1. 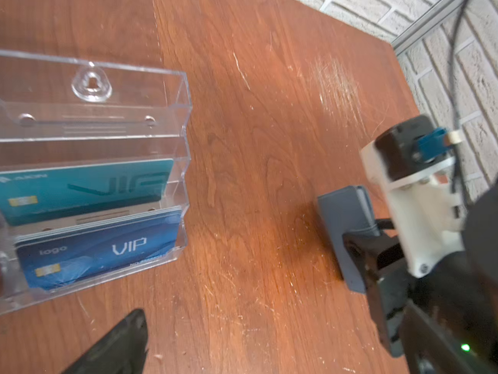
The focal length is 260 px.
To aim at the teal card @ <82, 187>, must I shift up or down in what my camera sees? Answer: up
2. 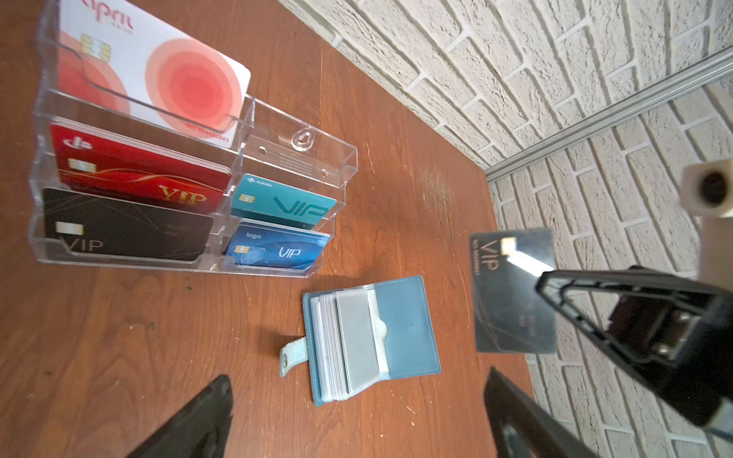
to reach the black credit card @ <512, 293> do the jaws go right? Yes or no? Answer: yes
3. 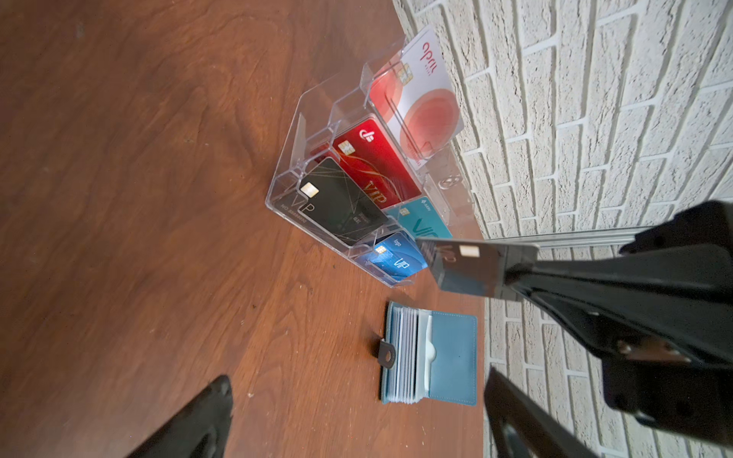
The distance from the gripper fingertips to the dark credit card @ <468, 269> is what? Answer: approx. 8.6 centimeters
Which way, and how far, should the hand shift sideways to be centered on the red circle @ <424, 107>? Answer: 5.4 centimeters to the right
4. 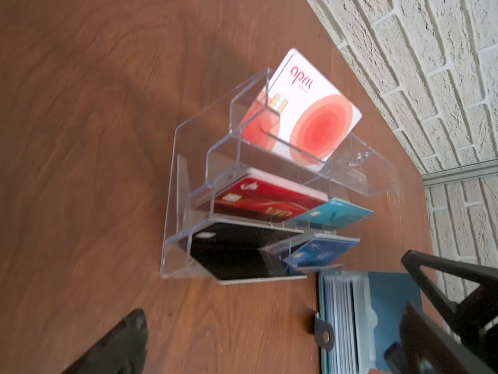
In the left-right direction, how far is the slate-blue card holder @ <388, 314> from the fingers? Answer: 14.3 centimeters to the right
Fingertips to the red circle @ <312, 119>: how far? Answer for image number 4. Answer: approx. 12.0 centimeters
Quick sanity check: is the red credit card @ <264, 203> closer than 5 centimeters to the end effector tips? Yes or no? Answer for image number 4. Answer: no
